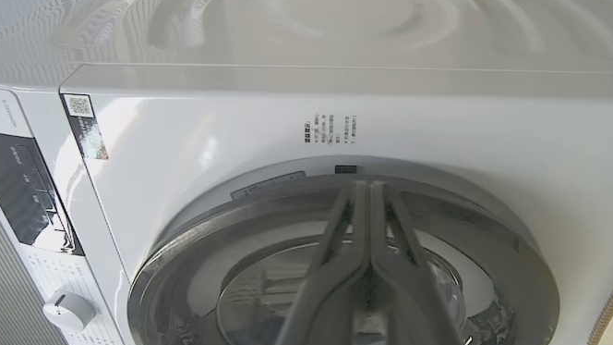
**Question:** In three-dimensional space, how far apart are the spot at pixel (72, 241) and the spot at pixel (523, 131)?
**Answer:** 18.1 inches

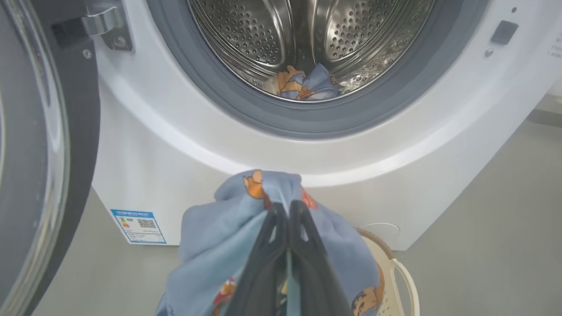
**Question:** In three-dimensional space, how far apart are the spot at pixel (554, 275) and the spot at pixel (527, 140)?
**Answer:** 25.5 inches

